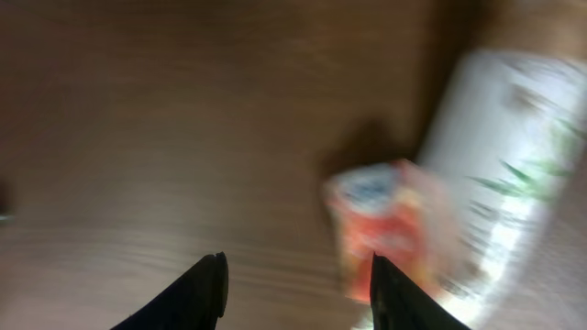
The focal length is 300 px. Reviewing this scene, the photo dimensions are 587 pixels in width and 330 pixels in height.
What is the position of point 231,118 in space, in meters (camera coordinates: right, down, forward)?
(-0.042, -0.032, 0.213)

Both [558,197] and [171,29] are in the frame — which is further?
[171,29]

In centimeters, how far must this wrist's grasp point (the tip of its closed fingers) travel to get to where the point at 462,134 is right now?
11.5

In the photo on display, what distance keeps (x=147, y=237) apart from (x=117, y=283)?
0.071 meters

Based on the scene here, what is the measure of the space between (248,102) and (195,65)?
4.7cm

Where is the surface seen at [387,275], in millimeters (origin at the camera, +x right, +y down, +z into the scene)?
(26, 30, 80)

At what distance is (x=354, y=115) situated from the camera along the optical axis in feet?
0.620

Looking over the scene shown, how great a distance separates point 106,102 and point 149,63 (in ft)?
0.179

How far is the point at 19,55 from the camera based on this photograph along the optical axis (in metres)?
0.254

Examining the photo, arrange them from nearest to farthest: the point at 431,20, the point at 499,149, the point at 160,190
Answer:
1. the point at 499,149
2. the point at 431,20
3. the point at 160,190

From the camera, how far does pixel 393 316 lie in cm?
7.4

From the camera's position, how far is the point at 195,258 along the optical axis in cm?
25.4

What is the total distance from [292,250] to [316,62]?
0.136m

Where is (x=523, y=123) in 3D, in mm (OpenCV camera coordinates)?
(104, -18, 131)

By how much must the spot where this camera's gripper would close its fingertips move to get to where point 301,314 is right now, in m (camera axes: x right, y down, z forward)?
(0.009, 0.086, 0.143)

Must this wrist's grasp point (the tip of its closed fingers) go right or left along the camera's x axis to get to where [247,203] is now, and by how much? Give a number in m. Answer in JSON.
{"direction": "left", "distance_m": 0.033}

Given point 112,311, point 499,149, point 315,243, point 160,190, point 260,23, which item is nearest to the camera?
point 499,149

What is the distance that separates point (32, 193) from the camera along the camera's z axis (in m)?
0.293

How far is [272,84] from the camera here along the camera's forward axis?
19.9 centimetres

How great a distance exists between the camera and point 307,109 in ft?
0.644

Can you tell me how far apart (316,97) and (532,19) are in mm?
114

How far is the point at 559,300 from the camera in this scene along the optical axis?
0.595 ft

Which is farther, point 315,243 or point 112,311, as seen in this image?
point 112,311

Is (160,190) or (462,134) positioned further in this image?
(160,190)

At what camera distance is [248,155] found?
0.216 meters

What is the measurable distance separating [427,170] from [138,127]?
21.5cm

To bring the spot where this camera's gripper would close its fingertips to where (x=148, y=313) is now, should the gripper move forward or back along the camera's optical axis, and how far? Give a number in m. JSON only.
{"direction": "back", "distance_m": 0.035}
